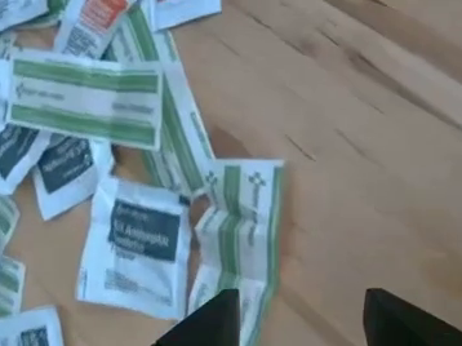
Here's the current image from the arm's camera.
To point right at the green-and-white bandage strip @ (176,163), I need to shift two inches left and one inch up.
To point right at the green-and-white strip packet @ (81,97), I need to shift four inches left and two inches up.
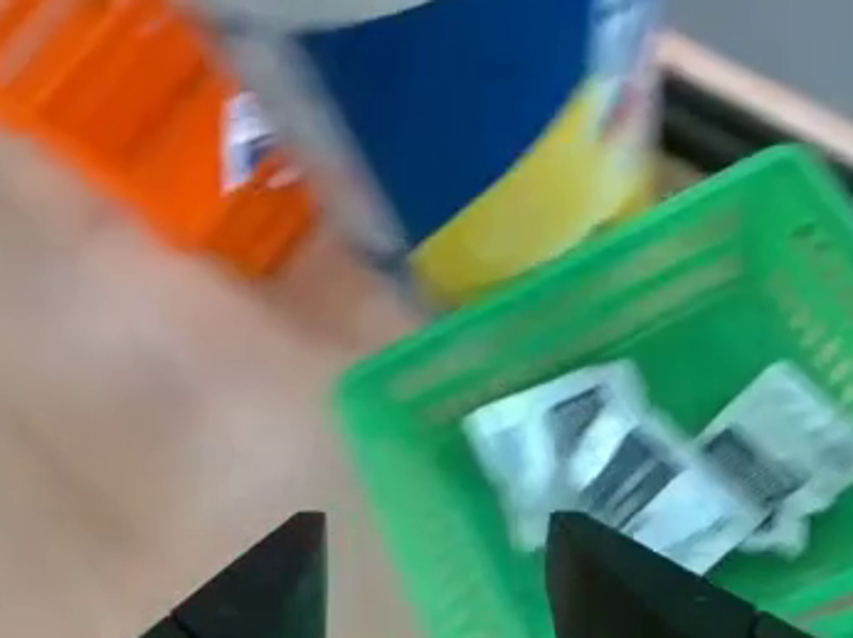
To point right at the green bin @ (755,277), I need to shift five inches right and zero inches up.
